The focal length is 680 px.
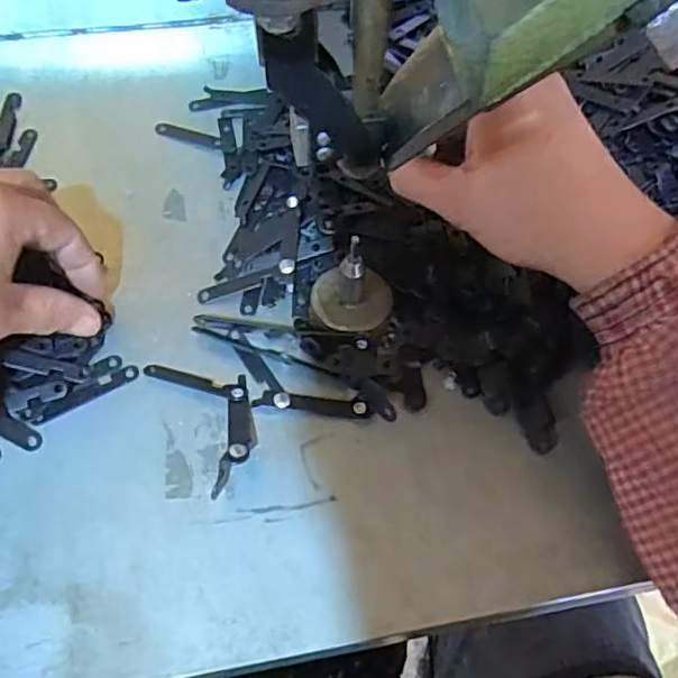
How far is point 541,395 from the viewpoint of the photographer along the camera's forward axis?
0.319m

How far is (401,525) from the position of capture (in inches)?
11.49

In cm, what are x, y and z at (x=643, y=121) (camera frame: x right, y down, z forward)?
(17.6, -12.5, 39.2)

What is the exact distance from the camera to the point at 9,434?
30.7 cm

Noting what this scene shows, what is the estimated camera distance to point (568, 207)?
26.8 cm

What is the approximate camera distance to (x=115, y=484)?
301 millimetres

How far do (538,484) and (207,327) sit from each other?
175 mm

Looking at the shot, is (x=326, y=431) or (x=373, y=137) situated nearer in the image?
(x=373, y=137)

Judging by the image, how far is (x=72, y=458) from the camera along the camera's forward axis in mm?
307

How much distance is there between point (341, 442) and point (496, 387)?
79 mm

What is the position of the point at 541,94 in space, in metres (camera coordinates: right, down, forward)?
(0.081, -0.097, 0.270)

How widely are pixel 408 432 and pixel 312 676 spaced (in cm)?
56.7

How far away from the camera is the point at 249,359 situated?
0.333 meters

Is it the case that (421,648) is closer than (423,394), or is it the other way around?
(423,394)

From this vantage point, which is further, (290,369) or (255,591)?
(290,369)

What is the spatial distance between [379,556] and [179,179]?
0.788 feet

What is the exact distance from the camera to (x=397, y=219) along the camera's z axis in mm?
360

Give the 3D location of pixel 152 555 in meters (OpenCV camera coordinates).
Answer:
(-0.079, 0.091, 0.286)

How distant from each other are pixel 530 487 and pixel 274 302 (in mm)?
153

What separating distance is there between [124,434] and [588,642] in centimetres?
33.7

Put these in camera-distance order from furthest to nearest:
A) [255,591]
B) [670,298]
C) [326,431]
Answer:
[326,431]
[255,591]
[670,298]

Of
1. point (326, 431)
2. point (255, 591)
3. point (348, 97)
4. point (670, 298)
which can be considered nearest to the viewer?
point (348, 97)

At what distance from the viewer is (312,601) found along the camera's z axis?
27.7cm
